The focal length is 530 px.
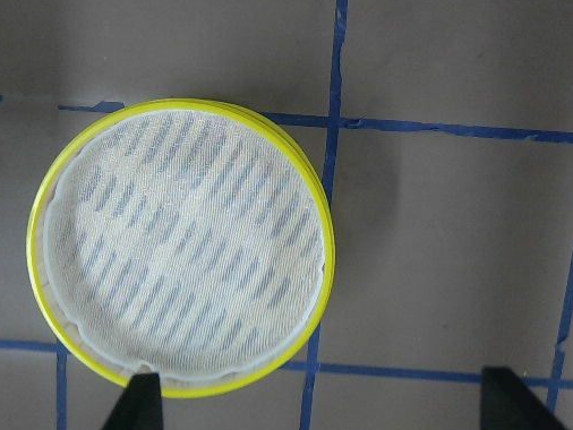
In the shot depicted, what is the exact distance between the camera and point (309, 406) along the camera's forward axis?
0.529 meters

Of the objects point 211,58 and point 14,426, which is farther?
point 14,426

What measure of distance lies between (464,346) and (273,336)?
21.1cm

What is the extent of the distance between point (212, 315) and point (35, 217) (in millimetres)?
150

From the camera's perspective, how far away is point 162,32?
1.501 ft

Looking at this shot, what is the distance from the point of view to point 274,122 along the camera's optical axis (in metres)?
0.470

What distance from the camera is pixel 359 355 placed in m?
0.517

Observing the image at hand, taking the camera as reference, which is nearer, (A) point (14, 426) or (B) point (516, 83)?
(B) point (516, 83)

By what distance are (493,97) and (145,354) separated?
36.8cm

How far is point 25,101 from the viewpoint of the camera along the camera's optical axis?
1.547 ft

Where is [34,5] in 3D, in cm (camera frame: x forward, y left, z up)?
(45.4, 22.3, 18.6)

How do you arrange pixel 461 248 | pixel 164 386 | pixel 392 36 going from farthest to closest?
pixel 461 248 → pixel 392 36 → pixel 164 386

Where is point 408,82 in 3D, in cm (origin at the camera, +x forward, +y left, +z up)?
(46.4, -10.8, 11.8)

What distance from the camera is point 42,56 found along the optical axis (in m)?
0.463

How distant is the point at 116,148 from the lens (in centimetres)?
38.8

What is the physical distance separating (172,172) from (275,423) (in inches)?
11.28

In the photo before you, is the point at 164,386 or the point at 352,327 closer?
the point at 164,386

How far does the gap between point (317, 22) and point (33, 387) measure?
447mm

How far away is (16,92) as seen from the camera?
47.0 centimetres

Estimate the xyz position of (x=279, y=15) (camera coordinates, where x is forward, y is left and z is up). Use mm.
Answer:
(454, 6, 175)

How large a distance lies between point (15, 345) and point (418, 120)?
1.454ft

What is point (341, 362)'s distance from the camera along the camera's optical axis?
1.703ft

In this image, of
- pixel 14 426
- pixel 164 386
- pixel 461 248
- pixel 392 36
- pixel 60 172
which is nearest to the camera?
pixel 60 172
